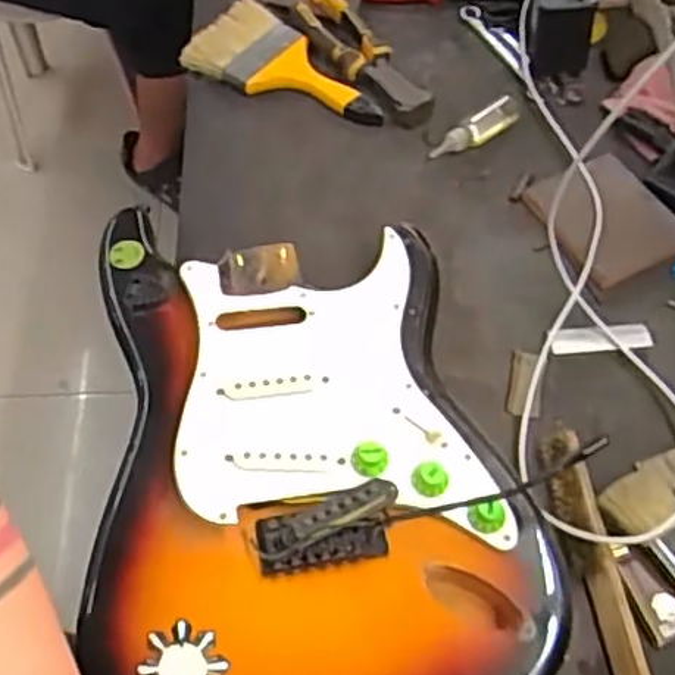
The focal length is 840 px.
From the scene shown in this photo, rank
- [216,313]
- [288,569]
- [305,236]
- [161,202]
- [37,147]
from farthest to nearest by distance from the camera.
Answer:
[37,147]
[161,202]
[305,236]
[216,313]
[288,569]

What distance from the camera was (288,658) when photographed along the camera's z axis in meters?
0.53

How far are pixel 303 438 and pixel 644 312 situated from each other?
0.32 m

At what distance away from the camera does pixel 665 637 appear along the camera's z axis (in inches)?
22.26

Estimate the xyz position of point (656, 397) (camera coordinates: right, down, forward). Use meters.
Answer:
(0.246, 0.046, 0.662)

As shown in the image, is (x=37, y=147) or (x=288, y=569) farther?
(x=37, y=147)

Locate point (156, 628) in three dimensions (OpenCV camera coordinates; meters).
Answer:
(-0.115, 0.184, 0.538)

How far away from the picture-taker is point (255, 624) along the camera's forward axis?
0.54 meters

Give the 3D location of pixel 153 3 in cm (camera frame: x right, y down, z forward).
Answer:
(-29.7, -53.9, 133.0)

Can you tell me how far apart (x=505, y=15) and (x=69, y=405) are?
1032 mm

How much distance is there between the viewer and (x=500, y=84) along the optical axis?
85.8 centimetres

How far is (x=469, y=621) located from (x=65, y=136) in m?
1.70

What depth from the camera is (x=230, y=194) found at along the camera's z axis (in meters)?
0.85

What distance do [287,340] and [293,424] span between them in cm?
7.0

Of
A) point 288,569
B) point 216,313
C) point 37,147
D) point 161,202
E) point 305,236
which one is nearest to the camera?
point 288,569

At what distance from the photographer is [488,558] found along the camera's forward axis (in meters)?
0.56

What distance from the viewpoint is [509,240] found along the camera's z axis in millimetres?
764

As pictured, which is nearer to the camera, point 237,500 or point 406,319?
point 237,500

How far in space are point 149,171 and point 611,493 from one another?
1328 millimetres

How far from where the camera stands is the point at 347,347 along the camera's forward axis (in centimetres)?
62.6

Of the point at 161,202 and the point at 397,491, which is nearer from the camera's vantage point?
the point at 397,491

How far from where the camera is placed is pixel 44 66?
1999mm

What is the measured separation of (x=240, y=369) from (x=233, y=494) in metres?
0.09
